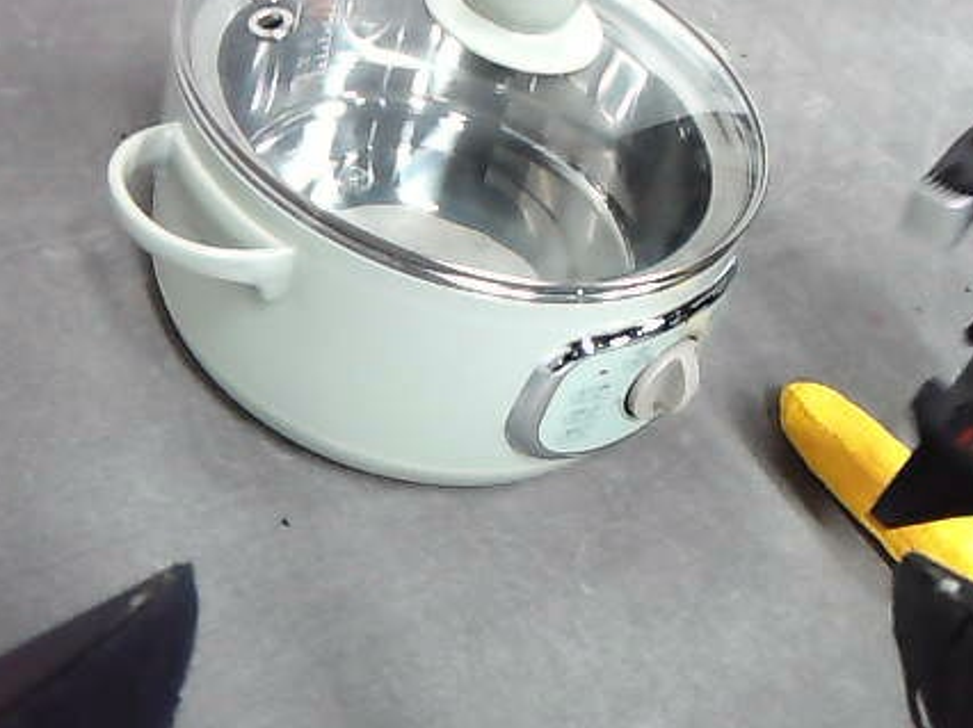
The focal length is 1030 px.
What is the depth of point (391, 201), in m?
0.530
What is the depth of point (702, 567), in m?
0.469
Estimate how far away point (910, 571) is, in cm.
13.0
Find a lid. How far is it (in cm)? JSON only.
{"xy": [462, 154], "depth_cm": 51.2}
